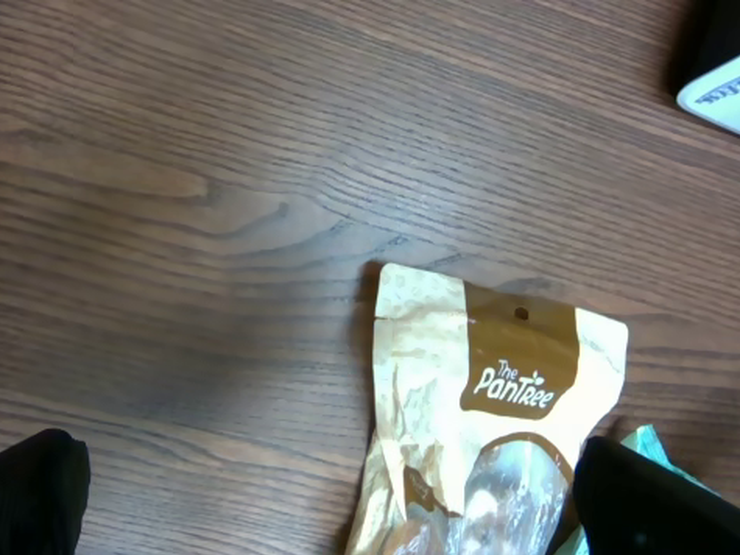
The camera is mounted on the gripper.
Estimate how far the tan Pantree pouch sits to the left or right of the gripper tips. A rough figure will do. About 0.08 m right.
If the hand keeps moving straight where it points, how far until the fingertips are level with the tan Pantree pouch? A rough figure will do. Estimated 0.12 m.
